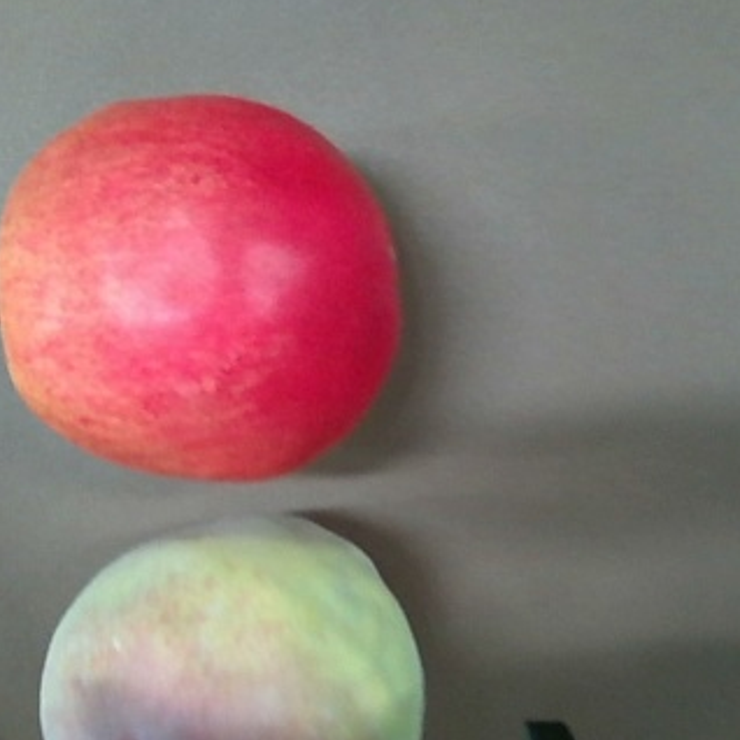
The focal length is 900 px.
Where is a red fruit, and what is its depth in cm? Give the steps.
Pixel: (189, 287)
Endpoints: (6, 207), (389, 365)
Span in pixels = √((389 − 6)² + (365 − 207)²) = 414 px
True span ≈ 7.4 cm
Distance = focal length × true span ÷ span in pixels = 900 × 7.4 ÷ 414 = 16.1 cm
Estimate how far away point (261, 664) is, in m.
0.16
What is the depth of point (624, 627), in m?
0.21
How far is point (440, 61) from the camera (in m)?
0.21
